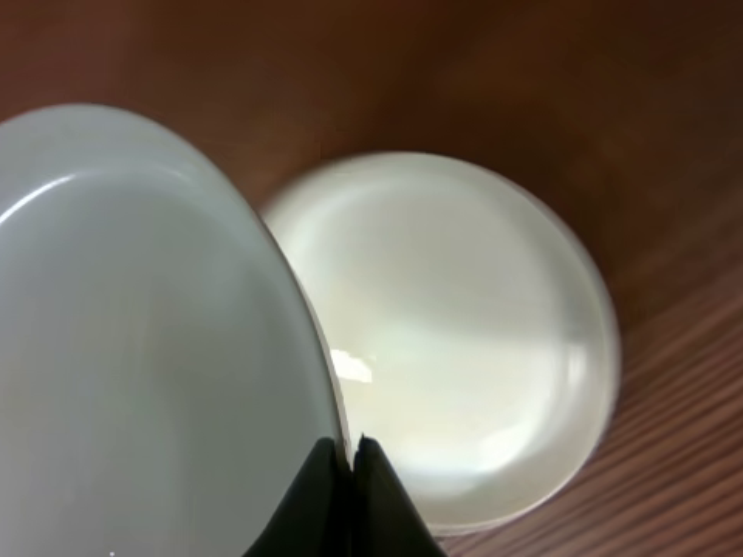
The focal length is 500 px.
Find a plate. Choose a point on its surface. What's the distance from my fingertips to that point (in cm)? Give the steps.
Where the fingertips would meet: at (345, 461), depth ≈ 9.5 cm
Plate: at (446, 269), depth ≈ 24.4 cm
Forward = object depth - fingertip depth = 24.4 - 9.5 = 14.9 cm
Right of the fingertips ≈ 4.8 cm
Down from the fingertips ≈ -3.8 cm
Straight-line distance = √(forward² + right² + down²) = √(14.9² + 4.8² + (-3.8)²) = 16.1 cm
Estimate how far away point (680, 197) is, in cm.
20.4
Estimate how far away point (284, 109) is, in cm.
26.3
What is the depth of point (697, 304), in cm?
20.7
